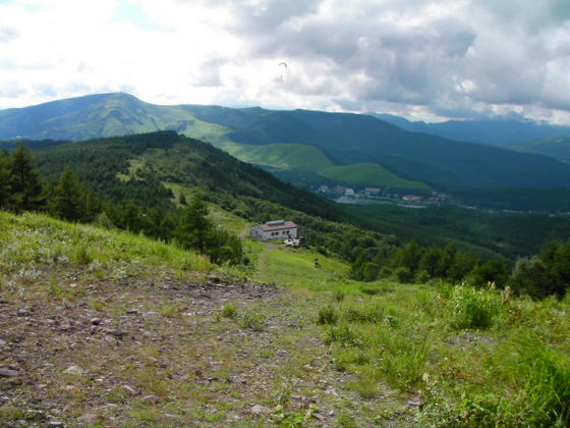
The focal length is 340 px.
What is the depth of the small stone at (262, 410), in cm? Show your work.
Endpoints: (250, 409), (272, 409)
Actual size ≈ 34.3 cm
Size in the image = 272 − 250 = 22 px
Depth = focal length × actual size ÷ size in the image = 340 × 34.3 ÷ 22 = 530.1 cm
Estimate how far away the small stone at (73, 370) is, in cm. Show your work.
Endpoints: (64, 371), (84, 372)
Actual size ≈ 33.0 cm
Size in the image = √((84 − 64)² + (372 − 371)²) = 20 px
Depth = focal length × actual size ÷ size in the image = 340 × 33.0 ÷ 20 = 561.0 cm
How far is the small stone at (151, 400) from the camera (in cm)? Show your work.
Endpoints: (142, 399), (159, 399)
Actual size ≈ 26.7 cm
Size in the image = 159 − 142 = 17 px
Depth = focal length × actual size ÷ size in the image = 340 × 26.7 ÷ 17 = 534.0 cm
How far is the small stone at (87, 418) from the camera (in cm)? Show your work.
Endpoints: (77, 419), (97, 419)
Actual size ≈ 26.3 cm
Size in the image = 97 − 77 = 20 px
Depth = focal length × actual size ÷ size in the image = 340 × 26.3 ÷ 20 = 447.1 cm
